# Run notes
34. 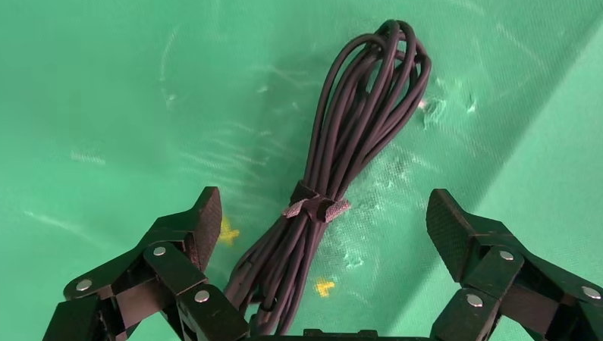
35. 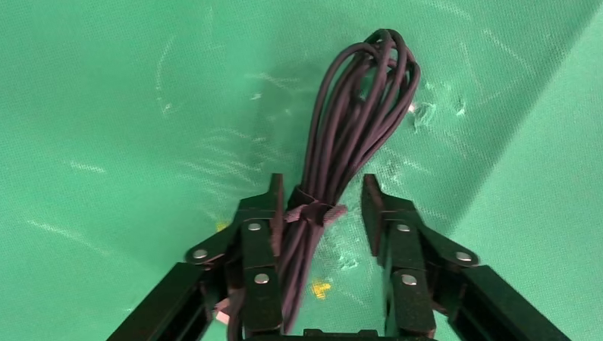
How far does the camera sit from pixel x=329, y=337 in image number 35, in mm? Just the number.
71
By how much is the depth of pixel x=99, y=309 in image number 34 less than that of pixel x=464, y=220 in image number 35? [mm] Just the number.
101
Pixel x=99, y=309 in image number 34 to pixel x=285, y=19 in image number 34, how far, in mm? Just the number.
146
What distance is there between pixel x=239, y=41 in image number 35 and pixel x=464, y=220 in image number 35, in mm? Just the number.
158
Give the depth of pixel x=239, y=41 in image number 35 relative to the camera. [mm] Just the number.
173
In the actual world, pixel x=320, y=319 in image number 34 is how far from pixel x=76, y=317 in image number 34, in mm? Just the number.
140
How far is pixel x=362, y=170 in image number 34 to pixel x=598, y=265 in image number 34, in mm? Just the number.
151
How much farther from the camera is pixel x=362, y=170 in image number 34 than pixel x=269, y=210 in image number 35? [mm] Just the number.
47
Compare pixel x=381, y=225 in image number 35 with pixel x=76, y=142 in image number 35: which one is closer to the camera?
pixel x=381, y=225 in image number 35
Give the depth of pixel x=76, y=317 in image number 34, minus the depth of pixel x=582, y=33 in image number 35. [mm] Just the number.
-90
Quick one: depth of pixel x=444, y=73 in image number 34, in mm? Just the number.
169
